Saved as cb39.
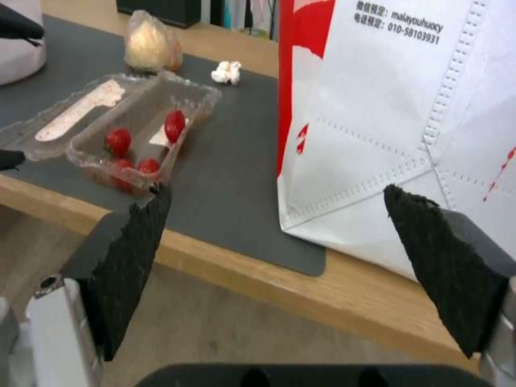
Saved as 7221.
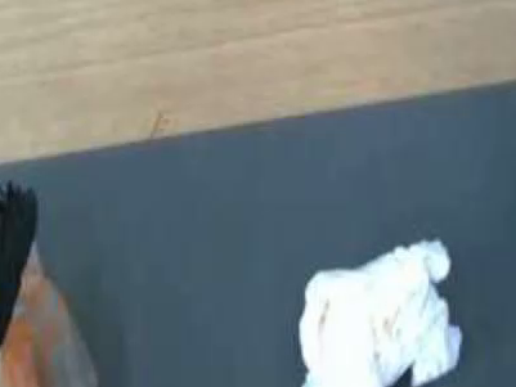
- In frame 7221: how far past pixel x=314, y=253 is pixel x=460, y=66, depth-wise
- Approx. 3.6 cm.
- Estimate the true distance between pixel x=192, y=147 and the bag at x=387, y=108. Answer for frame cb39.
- Approx. 23.6 cm.
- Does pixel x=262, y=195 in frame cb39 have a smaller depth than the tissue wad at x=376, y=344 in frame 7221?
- No.
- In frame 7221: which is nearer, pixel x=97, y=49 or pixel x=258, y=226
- Pixel x=258, y=226.
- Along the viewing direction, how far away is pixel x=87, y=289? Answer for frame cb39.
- Approx. 6.8 cm.
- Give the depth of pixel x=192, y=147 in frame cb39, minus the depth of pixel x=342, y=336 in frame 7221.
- 15.3 cm.
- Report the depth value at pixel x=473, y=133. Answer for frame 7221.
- Approx. 24.4 cm.
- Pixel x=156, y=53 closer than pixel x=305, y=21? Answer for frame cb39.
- No.
